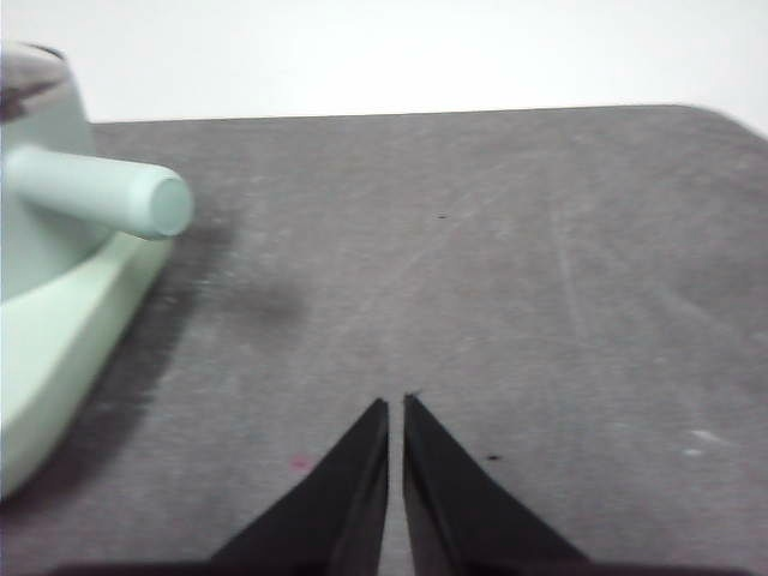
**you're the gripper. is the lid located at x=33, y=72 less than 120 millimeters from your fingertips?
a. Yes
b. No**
b

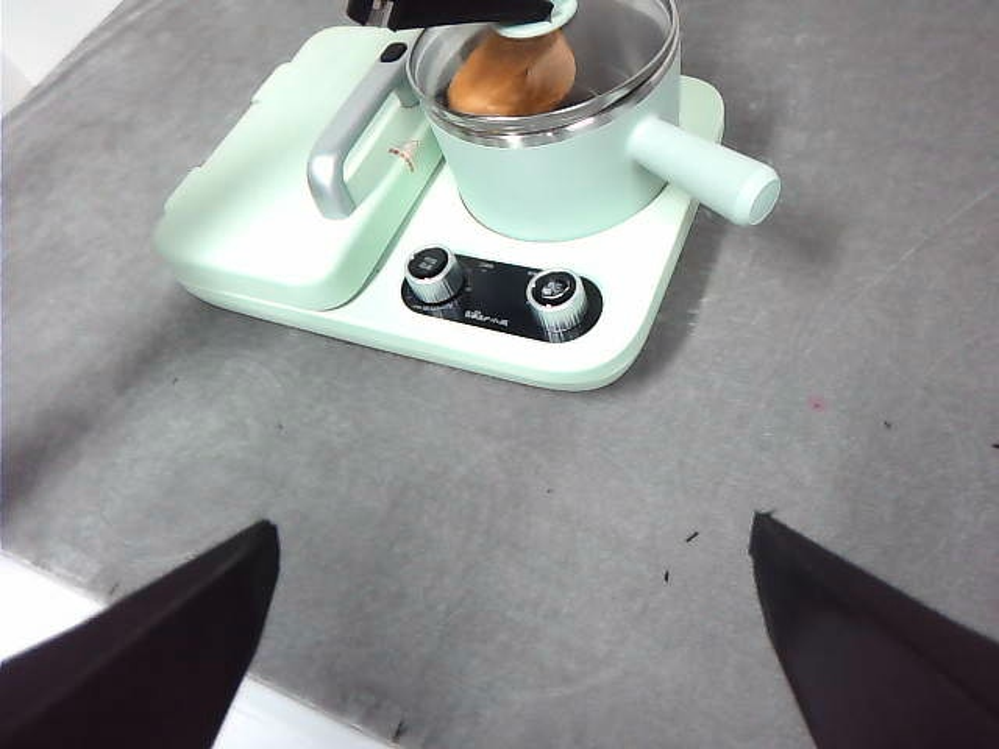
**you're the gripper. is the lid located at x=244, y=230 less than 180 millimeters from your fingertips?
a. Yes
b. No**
b

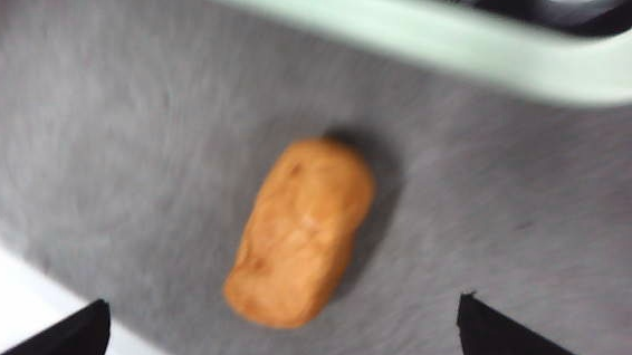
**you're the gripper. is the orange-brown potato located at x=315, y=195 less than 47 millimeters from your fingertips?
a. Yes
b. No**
b

